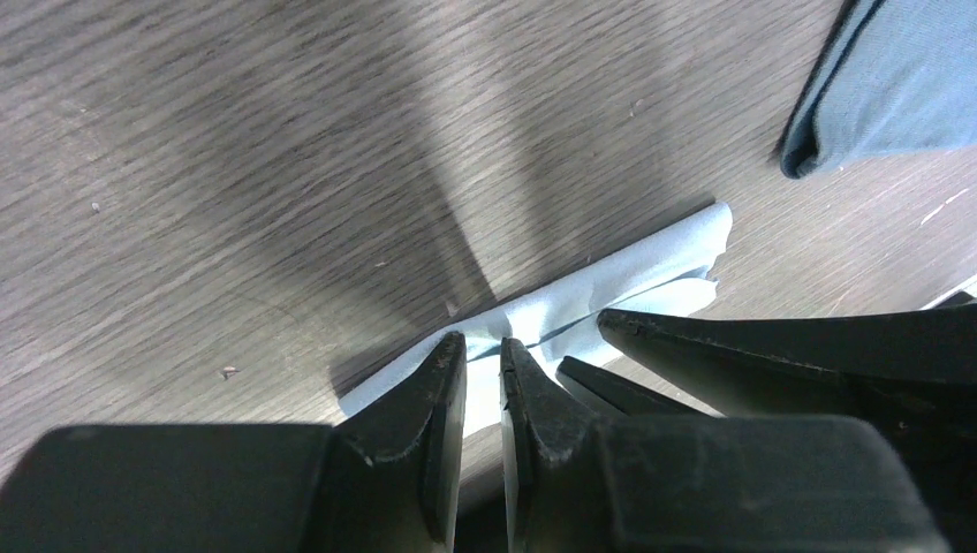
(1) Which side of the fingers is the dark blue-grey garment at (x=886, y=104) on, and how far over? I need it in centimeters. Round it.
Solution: 13cm right to line up with the dark blue-grey garment at (x=886, y=104).
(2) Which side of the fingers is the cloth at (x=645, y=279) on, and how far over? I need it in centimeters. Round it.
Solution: 6cm right to line up with the cloth at (x=645, y=279).
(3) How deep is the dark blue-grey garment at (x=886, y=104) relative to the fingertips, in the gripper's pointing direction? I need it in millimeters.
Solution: I'd say 65mm.
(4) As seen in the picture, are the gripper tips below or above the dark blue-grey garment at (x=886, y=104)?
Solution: In the picture, the gripper tips are below the dark blue-grey garment at (x=886, y=104).
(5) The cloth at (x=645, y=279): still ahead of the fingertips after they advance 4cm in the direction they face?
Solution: nope
